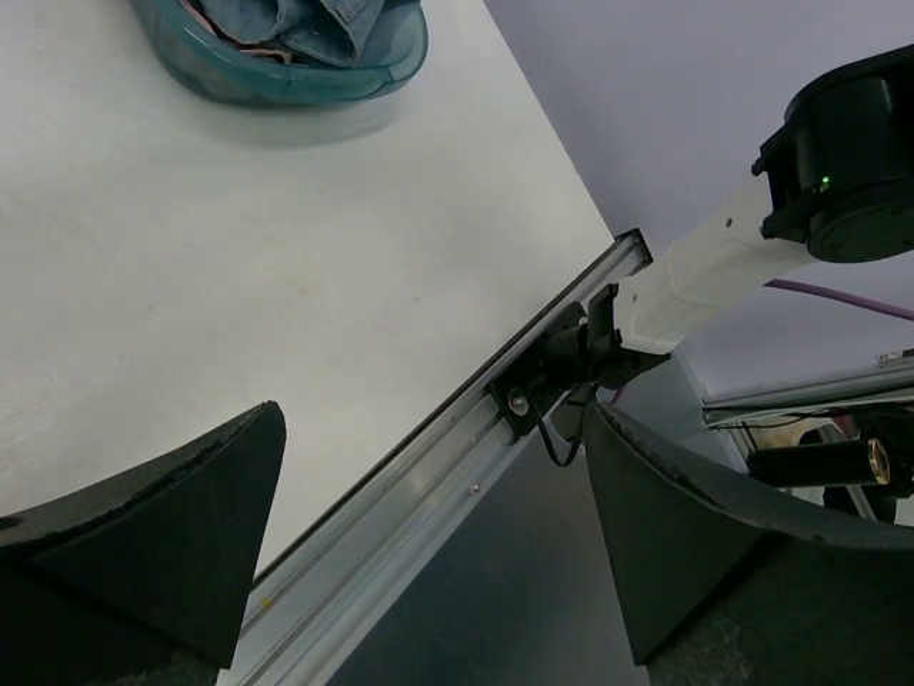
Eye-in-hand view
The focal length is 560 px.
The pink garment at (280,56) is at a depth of 42.8 cm.
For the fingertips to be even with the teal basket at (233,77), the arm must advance 30.8 cm.
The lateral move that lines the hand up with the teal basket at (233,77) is 15.4 cm left.
